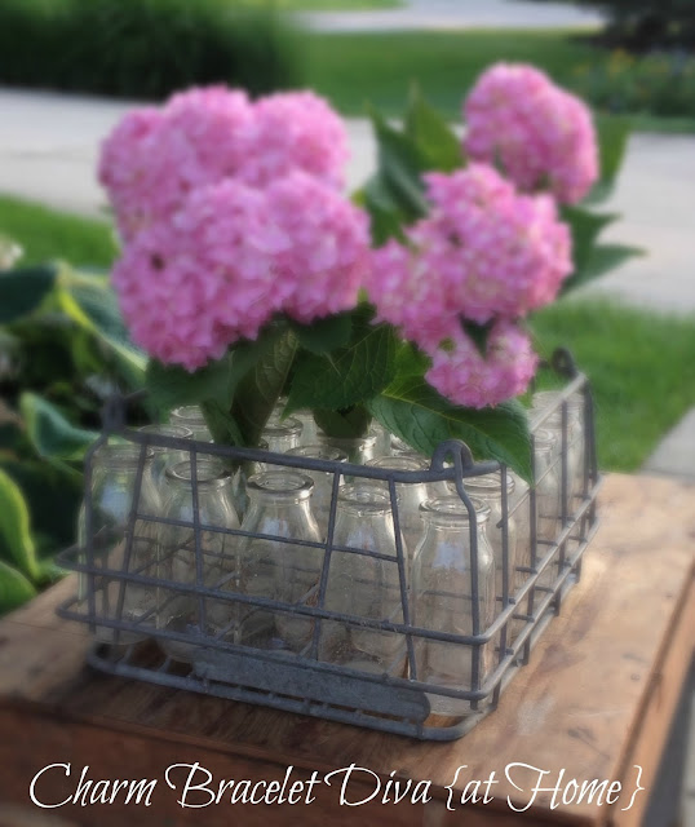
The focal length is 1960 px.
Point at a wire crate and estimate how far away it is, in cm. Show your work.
Position in the image: (308, 664)
Edge pixels: (60, 614), (579, 560)
Span in the image = sqrt((579 - 60)^2 + (614 - 560)^2) = 522 px
Actual span: about 36.9 cm
Distance = focal length * actual span / span in the image = 1960 * 36.9 / 522 = 138.6 cm
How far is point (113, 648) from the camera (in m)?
1.47
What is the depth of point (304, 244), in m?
1.18
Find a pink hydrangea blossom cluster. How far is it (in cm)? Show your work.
Position in the image: (231, 219)
Edge pixels: (162, 361), (296, 92)
Span in the image = sqrt((296 - 162)^2 + (361 - 92)^2) = 301 px
Actual span: about 18.3 cm
Distance = focal length * actual span / span in the image = 1960 * 18.3 / 301 = 119.2 cm
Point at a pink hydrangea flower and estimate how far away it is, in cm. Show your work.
Position in the image: (239, 265)
Edge pixels: (123, 309), (366, 219)
Span in the image = sqrt((366 - 123)^2 + (309 - 219)^2) = 259 px
Actual span: about 15.6 cm
Distance = focal length * actual span / span in the image = 1960 * 15.6 / 259 = 118.1 cm
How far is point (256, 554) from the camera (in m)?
1.38
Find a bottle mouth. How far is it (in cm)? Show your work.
Position in the image: (455, 509)
Edge pixels: (420, 507), (488, 512)
Span in the image = sqrt((488 - 420)^2 + (512 - 507)^2) = 68 px
Actual span: about 4.7 cm
Distance = focal length * actual span / span in the image = 1960 * 4.7 / 68 = 135.5 cm
